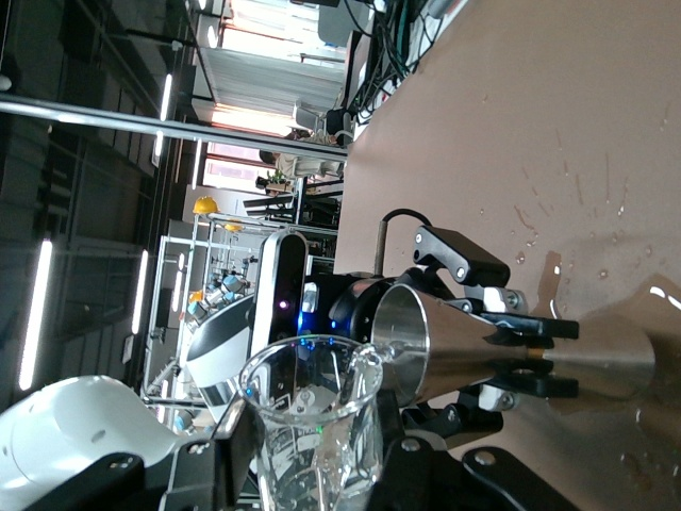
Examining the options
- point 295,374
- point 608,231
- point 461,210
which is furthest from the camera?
point 461,210

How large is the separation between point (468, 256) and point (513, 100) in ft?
0.97

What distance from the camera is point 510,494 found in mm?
93

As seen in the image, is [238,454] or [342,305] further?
[342,305]

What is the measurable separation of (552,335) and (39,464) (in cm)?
49.1

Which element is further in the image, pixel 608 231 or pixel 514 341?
pixel 608 231

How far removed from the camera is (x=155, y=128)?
128.4cm

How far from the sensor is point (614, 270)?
0.917 feet

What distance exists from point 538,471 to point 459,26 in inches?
22.74

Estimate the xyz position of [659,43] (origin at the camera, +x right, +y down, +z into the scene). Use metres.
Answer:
(0.207, -0.140, 0.268)

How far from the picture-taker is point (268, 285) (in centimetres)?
27.9

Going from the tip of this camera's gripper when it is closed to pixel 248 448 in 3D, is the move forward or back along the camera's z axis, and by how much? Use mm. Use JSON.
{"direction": "back", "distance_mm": 24}

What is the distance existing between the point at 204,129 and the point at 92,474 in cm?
134.8

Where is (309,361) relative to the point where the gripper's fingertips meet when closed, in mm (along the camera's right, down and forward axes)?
(-3, -18, 0)

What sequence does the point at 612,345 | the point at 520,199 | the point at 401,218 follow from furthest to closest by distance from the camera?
1. the point at 401,218
2. the point at 520,199
3. the point at 612,345

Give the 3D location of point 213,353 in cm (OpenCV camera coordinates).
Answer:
(-11.5, 8.6, 36.6)

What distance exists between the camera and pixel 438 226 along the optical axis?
1.909ft

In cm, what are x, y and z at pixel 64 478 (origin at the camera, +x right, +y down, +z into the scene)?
(-28.0, 22.2, 41.0)

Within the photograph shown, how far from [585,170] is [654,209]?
0.235ft

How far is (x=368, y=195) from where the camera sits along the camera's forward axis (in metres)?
1.03

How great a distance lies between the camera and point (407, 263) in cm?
69.0

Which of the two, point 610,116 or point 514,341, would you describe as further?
point 610,116

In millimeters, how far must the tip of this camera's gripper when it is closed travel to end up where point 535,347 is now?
98

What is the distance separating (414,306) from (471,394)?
0.06m

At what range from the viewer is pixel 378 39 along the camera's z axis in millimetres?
1019

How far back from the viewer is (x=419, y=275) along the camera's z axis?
0.854ft

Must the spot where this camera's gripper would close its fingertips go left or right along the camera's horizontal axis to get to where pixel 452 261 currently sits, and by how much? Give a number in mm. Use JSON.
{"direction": "right", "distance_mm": 69}
